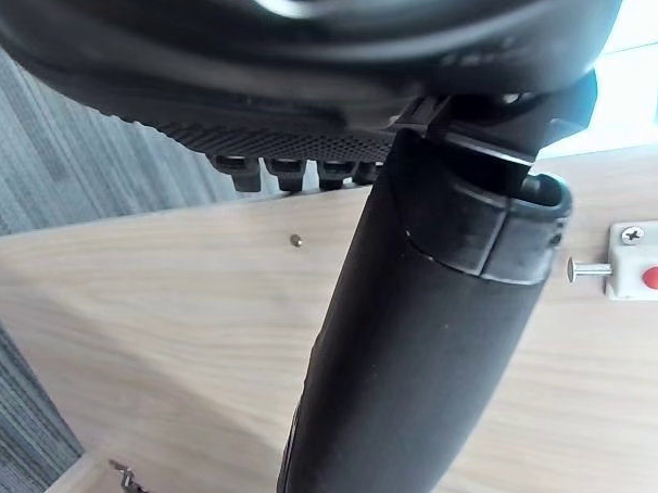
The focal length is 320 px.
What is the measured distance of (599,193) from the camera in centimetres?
16.8

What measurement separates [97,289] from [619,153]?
0.478 meters

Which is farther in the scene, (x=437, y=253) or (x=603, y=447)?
(x=603, y=447)

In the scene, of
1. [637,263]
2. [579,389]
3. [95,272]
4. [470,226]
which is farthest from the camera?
[95,272]

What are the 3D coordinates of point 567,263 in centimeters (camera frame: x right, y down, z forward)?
(13.7, 1.0, 18.2)

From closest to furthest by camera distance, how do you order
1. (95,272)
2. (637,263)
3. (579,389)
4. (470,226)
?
(470,226) → (637,263) → (579,389) → (95,272)

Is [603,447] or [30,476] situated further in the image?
[30,476]

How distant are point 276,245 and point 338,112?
212 millimetres

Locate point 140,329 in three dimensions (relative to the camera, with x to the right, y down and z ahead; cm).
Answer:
(-21.6, 9.5, 37.7)

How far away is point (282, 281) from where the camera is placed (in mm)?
263

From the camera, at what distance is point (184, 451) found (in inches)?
17.19

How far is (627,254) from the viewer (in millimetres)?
163

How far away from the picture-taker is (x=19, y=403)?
0.564 meters

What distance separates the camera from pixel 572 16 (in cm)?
3.7

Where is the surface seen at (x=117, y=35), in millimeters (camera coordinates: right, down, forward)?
(-25, -25, 41)

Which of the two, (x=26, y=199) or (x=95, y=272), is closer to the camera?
(x=95, y=272)

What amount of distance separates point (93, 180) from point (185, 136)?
79.6cm

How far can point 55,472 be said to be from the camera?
0.604 m

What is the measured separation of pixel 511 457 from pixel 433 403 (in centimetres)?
25.8

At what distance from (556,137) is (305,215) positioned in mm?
194

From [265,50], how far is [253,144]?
4.1 cm

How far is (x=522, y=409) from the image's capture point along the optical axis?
0.720 ft

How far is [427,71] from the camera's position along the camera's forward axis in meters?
0.043
